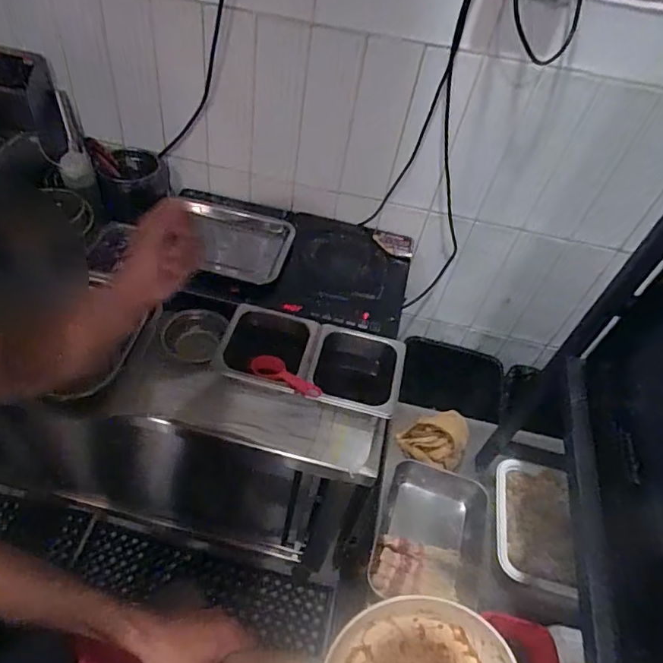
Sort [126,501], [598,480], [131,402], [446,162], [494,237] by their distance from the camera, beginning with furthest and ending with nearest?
1. [126,501]
2. [494,237]
3. [446,162]
4. [131,402]
5. [598,480]

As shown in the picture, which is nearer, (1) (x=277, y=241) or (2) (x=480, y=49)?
(2) (x=480, y=49)

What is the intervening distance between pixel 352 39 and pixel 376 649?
3.162ft

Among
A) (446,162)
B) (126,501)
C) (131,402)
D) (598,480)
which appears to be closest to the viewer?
(598,480)

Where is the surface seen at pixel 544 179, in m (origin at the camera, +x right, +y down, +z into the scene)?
(0.429, -0.304, 1.097)

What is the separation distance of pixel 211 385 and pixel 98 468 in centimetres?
65.7

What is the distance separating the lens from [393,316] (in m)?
1.03

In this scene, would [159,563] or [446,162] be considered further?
[159,563]

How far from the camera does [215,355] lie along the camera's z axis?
0.93m

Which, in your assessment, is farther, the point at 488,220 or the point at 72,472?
the point at 72,472

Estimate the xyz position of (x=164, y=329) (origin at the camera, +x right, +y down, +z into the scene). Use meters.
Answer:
(-0.328, -0.001, 0.946)

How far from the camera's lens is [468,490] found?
0.81m

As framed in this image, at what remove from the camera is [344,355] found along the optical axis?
0.99 meters

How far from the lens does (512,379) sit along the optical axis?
4.594 ft

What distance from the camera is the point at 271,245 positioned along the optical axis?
109.7 cm

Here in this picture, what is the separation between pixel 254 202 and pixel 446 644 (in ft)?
3.43

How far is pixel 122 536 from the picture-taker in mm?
1488

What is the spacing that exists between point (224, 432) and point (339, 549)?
0.81m

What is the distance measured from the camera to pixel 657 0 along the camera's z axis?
2.695 ft

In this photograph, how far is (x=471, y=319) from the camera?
1373mm

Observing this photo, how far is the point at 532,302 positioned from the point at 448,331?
222mm

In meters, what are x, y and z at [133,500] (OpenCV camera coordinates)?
(-0.572, 0.485, 1.344)

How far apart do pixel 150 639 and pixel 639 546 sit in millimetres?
524
